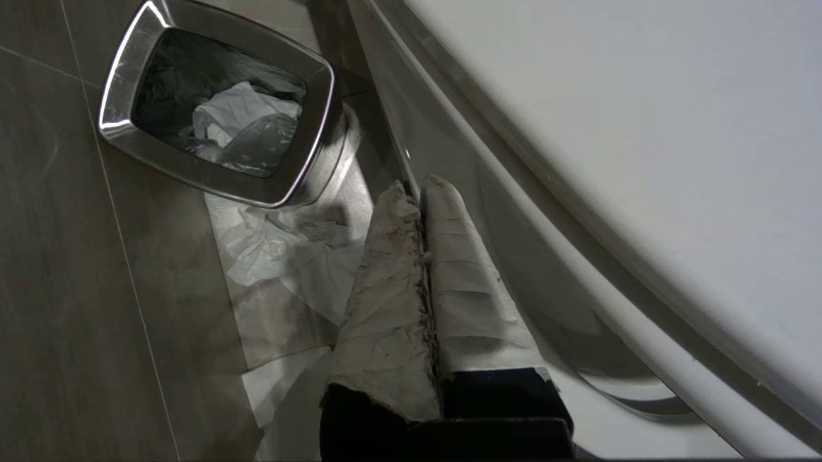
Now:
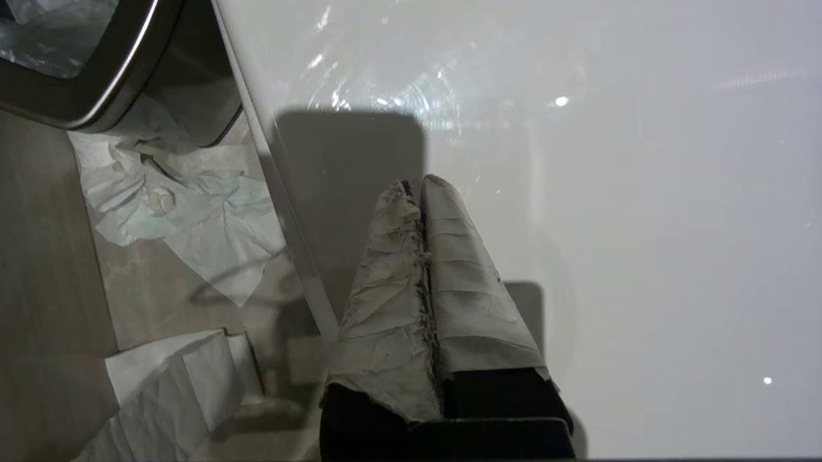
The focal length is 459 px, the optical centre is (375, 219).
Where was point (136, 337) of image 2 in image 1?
[261, 357]
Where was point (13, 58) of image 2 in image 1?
[232, 166]
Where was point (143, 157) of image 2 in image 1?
[266, 216]
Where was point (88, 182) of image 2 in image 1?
[225, 239]
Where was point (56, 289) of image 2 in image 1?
[213, 321]
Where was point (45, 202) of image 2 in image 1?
[201, 256]
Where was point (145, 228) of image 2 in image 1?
[265, 270]
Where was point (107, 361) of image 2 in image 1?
[243, 376]
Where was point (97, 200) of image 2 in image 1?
[235, 252]
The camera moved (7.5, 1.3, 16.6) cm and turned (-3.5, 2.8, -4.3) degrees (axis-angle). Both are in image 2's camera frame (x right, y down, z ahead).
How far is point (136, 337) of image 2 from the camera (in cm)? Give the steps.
In image 1: (261, 357)
Lens distortion: small
Corrected for the turn = (261, 357) rotated by (3.5, -2.8, 4.3) degrees = (230, 319)
Parallax in x = 230 - 136 = 94 px
Pixels from centre = 230 - 375 = -145 px
Depth = (focal length * move right - pixels from centre * move ahead) / parallax = (459 * 7.5 - (-145) * 16.6) / 94 = (3442.5 - (-2407)) / 94 = 5849.5 / 94 = 62.2 cm
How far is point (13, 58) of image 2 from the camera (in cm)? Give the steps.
In image 1: (232, 166)
Lens distortion: too large to triangulate
Depth by eye ~ 30.3 cm
